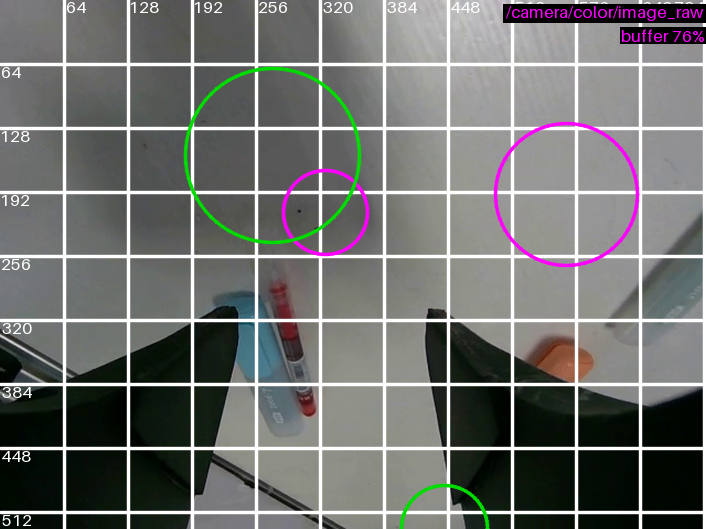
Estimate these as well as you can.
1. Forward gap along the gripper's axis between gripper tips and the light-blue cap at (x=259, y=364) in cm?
approximately 2.1 cm
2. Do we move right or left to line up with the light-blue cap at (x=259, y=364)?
left
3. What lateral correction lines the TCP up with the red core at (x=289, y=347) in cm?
left by 2.4 cm
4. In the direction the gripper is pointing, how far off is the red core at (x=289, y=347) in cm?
approximately 2.9 cm
